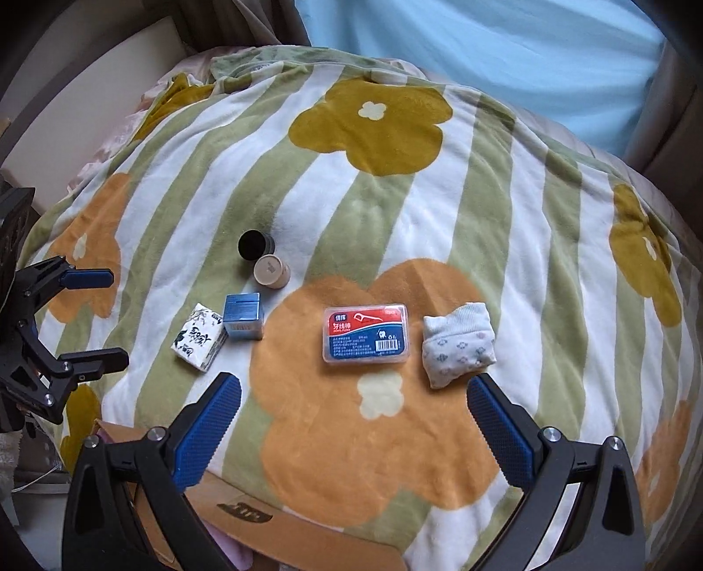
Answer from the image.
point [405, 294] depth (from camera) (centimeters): 26.4
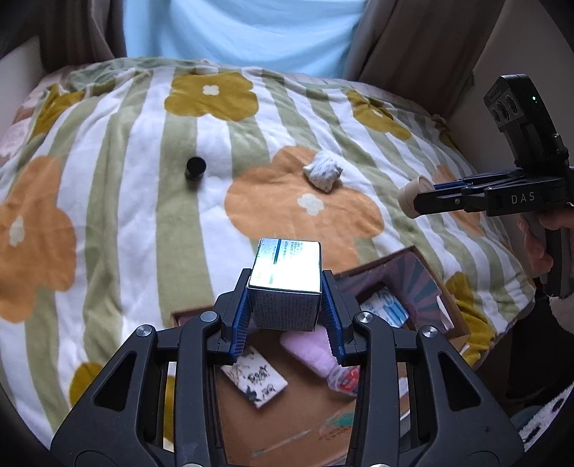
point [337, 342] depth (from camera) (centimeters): 7.3
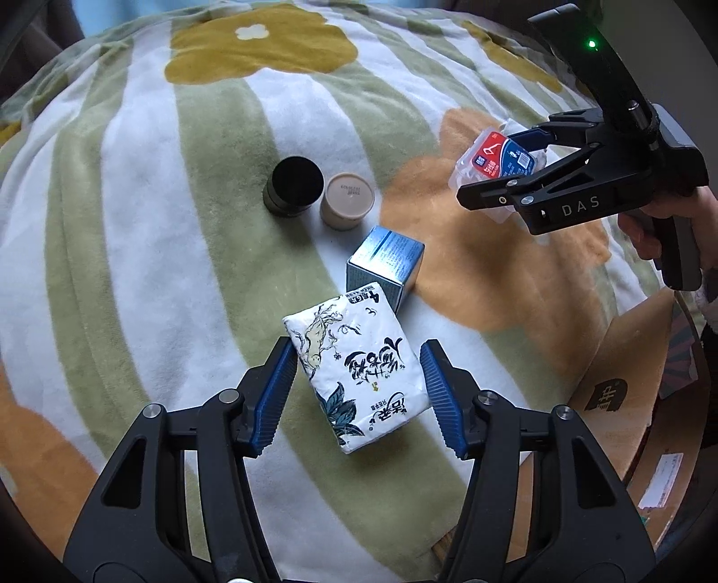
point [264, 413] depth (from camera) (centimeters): 7.5
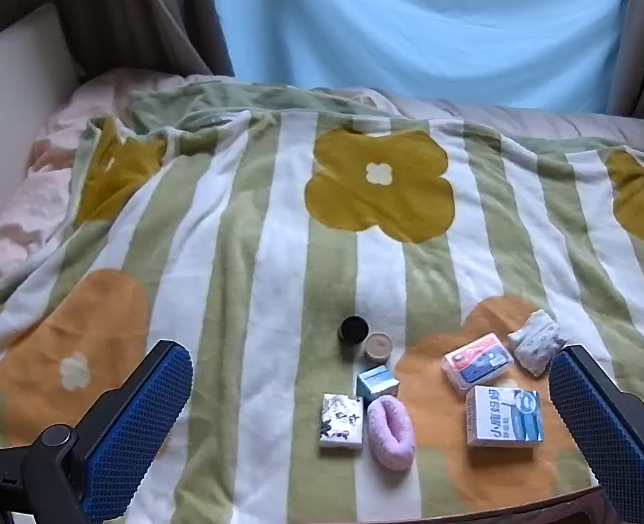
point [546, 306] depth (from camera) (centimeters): 56.5
